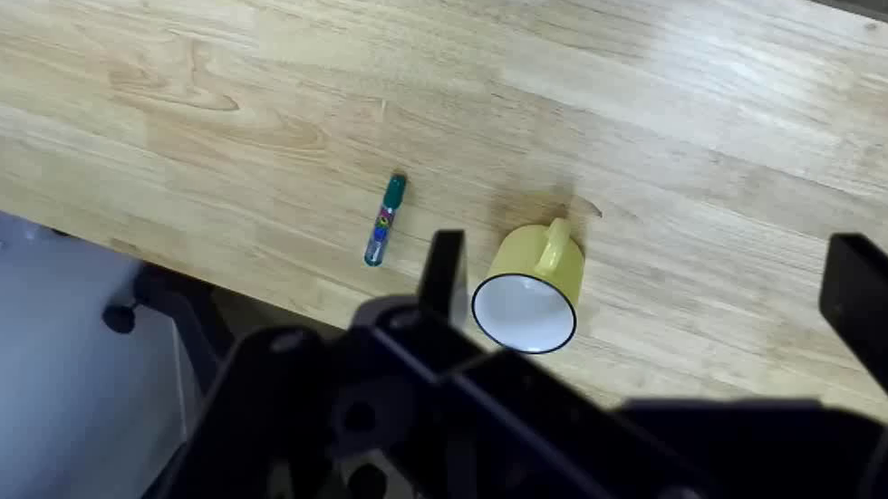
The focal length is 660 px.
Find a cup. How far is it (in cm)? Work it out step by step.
Location: (526, 296)
Edges: (486, 278), (579, 290)
Span in the image = sqrt((579 - 486)^2 + (290 - 278)^2) = 94 px
Physical span ≈ 8.4 cm
Depth = focal length * physical span / span in the image = 660 * 8.4 / 94 = 59.0 cm
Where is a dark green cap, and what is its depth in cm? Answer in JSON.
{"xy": [393, 196], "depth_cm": 65.1}
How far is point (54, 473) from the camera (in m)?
1.54
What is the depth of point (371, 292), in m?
0.75
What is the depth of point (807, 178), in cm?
55.4
